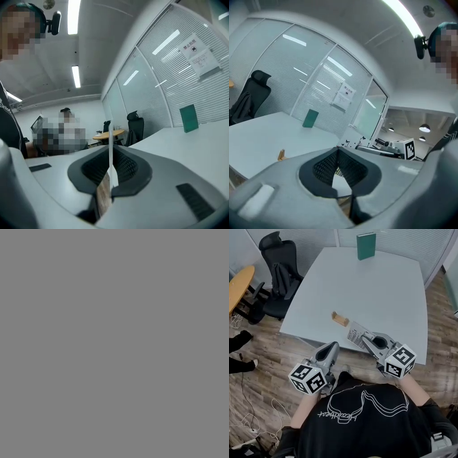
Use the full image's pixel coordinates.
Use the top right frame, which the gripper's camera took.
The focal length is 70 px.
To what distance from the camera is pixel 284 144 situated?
13.38 inches

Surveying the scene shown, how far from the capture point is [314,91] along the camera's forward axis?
102.7 centimetres

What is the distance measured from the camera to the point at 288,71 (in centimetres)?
79.1

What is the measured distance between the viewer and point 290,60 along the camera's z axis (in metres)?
0.76

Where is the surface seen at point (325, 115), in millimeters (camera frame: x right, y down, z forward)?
(-314, 16, 1160)

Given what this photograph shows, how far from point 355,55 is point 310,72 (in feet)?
3.64

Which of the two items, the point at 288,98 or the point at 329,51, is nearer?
the point at 288,98

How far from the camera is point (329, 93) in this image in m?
1.14

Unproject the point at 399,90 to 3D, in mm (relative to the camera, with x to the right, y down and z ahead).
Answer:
(1987, -829, 1960)

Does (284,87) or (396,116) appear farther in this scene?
(396,116)

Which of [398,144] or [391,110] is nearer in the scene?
[398,144]

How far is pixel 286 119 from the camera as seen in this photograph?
0.71 metres

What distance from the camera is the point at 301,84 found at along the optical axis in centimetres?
91.9

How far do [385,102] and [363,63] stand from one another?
1.35m

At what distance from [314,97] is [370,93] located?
1361 millimetres

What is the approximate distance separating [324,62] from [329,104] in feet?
2.56

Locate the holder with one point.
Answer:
[281,154]

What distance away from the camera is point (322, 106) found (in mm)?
1120
